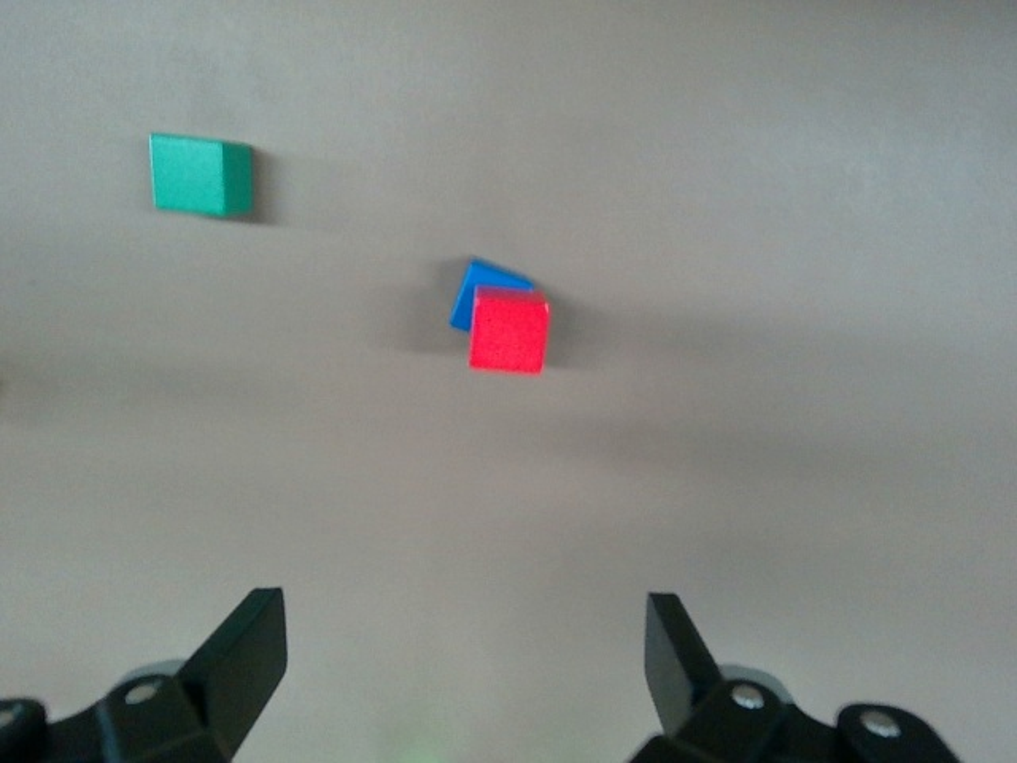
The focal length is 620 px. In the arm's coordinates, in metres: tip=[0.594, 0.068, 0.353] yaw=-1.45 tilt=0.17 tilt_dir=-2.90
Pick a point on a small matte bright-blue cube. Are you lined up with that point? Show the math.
Small matte bright-blue cube: at (482, 274)
Going straight down, the gripper lands at: (483, 367)
Offset right in the picture ≈ -0.001 m
Offset up in the picture ≈ 0.053 m
Picture right, in the arm's axes = (cos(yaw), sin(yaw)) = (cos(-1.45), sin(-1.45)) = (0.121, -0.993)
Picture up, in the arm's axes = (-sin(yaw), cos(yaw)) = (0.993, 0.121)
Move = offset right * picture right + offset up * picture up = -0.001 * (0.121, -0.993) + 0.053 * (0.993, 0.121) = (0.053, 0.007) m
Target = tip + move = (0.594, 0.068) + (0.053, 0.007) = (0.647, 0.075) m
Length of the move = sqrt(0.053^2 + 0.007^2) = 0.053 m
Lined up (within 0.02 m)? 0.053 >= 0.02, so no
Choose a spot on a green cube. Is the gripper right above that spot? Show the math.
Green cube: at (199, 174)
Going straight down, the gripper lands at: (483, 367)
Offset right in the picture ≈ -0.190 m
Offset up in the picture ≈ 0.126 m
Picture right, in the arm's axes = (cos(yaw), sin(yaw)) = (cos(-1.45), sin(-1.45)) = (0.121, -0.993)
Picture up, in the arm's axes = (-sin(yaw), cos(yaw)) = (0.993, 0.121)
Move = offset right * picture right + offset up * picture up = -0.190 * (0.121, -0.993) + 0.126 * (0.993, 0.121) = (0.102, 0.204) m
Target = tip + move = (0.594, 0.068) + (0.102, 0.204) = (0.696, 0.272) m
Length of the move = sqrt(0.102^2 + 0.204^2) = 0.228 m
Lined up (within 0.02 m)? 0.228 >= 0.02, so no
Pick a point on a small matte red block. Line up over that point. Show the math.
Small matte red block: at (510, 317)
Going straight down, the gripper lands at: (483, 367)
Offset right in the picture ≈ 0.018 m
Offset up in the picture ≈ 0.032 m
Picture right, in the arm's axes = (cos(yaw), sin(yaw)) = (cos(-1.45), sin(-1.45)) = (0.121, -0.993)
Picture up, in the arm's axes = (-sin(yaw), cos(yaw)) = (0.993, 0.121)
Move = offset right * picture right + offset up * picture up = 0.018 * (0.121, -0.993) + 0.032 * (0.993, 0.121) = (0.034, -0.014) m
Target = tip + move = (0.594, 0.068) + (0.034, -0.014) = (0.628, 0.054) m
Length of the move = sqrt(0.034^2 + (-0.014)^2) = 0.037 m
Lined up to begin with (within 0.02 m)? 0.037 >= 0.02, so no
